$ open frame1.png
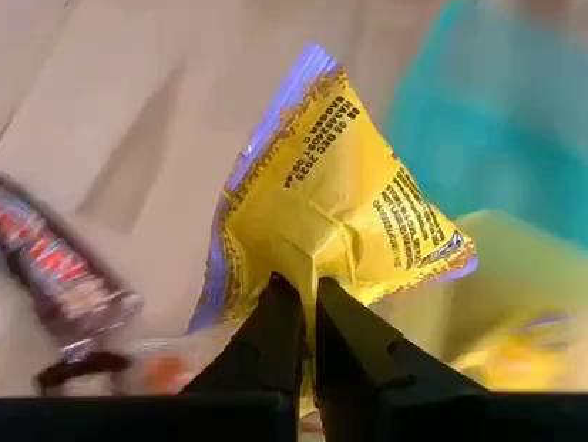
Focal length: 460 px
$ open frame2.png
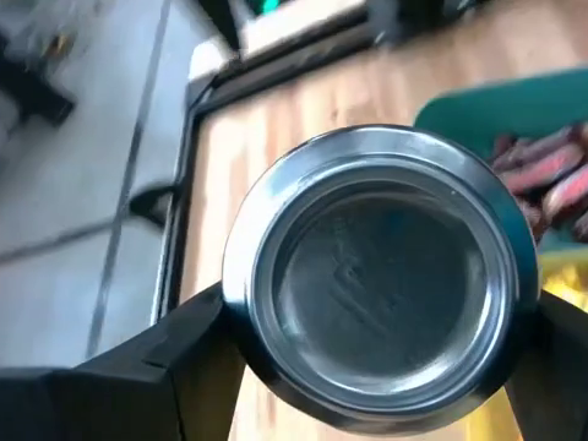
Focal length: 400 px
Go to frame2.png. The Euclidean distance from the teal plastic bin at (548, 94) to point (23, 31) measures 484.3 centimeters.
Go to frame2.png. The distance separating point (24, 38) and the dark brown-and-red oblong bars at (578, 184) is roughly 484.3 centimeters.
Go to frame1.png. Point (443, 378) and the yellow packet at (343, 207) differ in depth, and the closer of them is point (443, 378).
